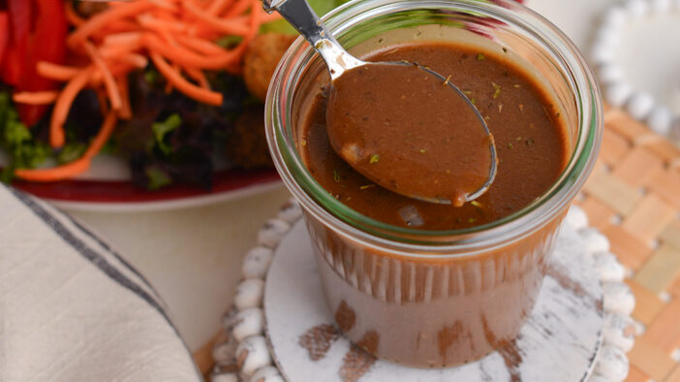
<question>What's farther from the viewpoint: the glass jar at x=434, y=266 or the red plate at x=223, y=178?
[A] the glass jar
[B] the red plate</question>
<answer>B</answer>
<question>Camera distance of the jar rim at x=457, y=236?
[A] 57.2 centimeters
[B] 103.8 centimeters
[C] 31.5 centimeters</question>
<answer>C</answer>
